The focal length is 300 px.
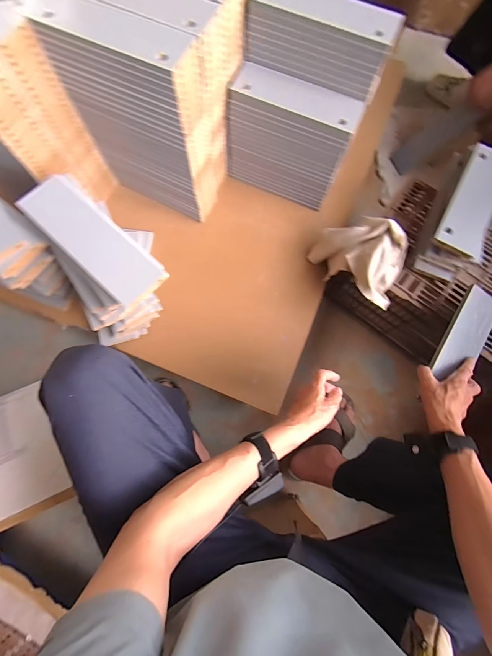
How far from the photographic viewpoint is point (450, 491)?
43.3cm

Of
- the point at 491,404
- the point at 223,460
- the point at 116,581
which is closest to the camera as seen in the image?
the point at 116,581

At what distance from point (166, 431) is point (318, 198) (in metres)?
0.668

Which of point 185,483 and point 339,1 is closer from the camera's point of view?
point 185,483

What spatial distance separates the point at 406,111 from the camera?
3.536 feet

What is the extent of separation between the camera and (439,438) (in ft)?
1.545

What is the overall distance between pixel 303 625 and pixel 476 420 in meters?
0.784

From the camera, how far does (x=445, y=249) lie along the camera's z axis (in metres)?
0.609

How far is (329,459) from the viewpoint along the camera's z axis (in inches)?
26.40

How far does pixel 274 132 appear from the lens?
663mm

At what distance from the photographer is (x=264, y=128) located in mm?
661

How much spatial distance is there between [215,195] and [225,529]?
2.463 feet

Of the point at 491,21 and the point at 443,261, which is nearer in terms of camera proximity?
the point at 443,261

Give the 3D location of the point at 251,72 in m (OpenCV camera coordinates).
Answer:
(0.011, -0.523, 0.604)

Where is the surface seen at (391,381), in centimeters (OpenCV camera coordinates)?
(41.3, 15.3, 83.8)

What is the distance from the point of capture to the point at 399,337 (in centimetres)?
82.3

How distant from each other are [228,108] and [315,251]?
1.242 feet

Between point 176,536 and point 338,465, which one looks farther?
point 338,465

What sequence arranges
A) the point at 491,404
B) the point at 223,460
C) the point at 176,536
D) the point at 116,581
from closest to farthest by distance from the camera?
the point at 116,581 < the point at 176,536 < the point at 223,460 < the point at 491,404

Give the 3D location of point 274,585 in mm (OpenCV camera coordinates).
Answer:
(29, 262, 301)

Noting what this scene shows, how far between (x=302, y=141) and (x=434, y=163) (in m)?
0.667

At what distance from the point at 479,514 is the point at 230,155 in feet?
2.803

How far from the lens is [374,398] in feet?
2.716
